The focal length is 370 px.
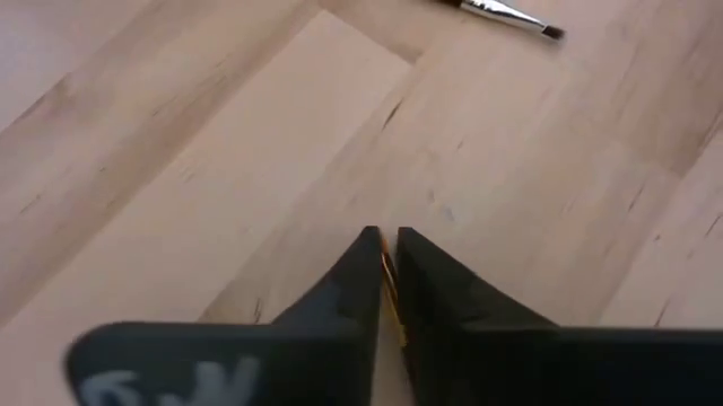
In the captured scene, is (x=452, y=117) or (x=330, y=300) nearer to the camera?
(x=330, y=300)

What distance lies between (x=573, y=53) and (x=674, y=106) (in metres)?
0.036

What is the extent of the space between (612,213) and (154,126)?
143 mm

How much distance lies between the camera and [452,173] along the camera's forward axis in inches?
4.38

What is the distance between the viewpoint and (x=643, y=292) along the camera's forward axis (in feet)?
0.339

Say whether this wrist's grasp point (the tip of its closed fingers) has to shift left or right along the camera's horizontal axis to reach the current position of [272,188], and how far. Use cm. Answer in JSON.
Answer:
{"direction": "left", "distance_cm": 3.6}

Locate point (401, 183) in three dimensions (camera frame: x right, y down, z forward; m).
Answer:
(0.013, -0.006, 0.110)

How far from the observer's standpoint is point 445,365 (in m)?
0.062

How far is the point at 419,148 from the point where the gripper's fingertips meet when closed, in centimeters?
3.7

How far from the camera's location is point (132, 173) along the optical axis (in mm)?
111

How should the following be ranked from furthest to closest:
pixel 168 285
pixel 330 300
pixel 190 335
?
1. pixel 168 285
2. pixel 330 300
3. pixel 190 335

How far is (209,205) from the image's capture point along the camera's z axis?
10.9cm

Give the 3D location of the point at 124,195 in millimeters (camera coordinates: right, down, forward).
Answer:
(-70, -3, 109)

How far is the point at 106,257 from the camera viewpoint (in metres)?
0.105

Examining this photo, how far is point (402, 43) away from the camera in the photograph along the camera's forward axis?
122 millimetres

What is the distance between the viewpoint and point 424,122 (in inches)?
4.53

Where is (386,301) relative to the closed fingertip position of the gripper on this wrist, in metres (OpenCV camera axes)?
(-0.003, 0.009, -0.007)

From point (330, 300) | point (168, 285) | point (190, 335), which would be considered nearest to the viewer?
point (190, 335)

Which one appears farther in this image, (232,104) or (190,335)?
(232,104)

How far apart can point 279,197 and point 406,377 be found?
0.062 meters

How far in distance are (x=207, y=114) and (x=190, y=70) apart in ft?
0.057

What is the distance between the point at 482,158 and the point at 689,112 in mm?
70

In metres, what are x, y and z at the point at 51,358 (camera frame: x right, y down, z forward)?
(-0.084, 0.042, 0.099)

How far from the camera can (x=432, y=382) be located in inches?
2.83

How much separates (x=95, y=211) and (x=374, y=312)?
8.9cm
